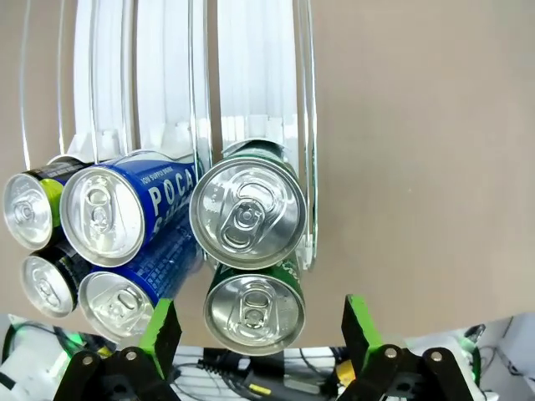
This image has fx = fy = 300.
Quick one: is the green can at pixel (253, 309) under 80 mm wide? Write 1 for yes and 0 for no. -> 1
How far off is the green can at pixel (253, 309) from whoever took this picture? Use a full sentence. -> Measured from the camera, the green can at pixel (253, 309) is 5.5 in away.
